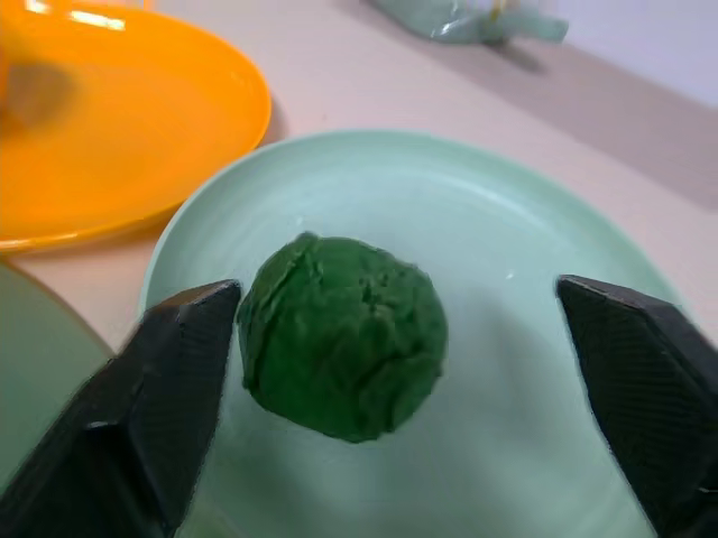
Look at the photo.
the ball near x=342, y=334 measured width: 5.0 cm
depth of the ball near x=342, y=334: 9.2 cm
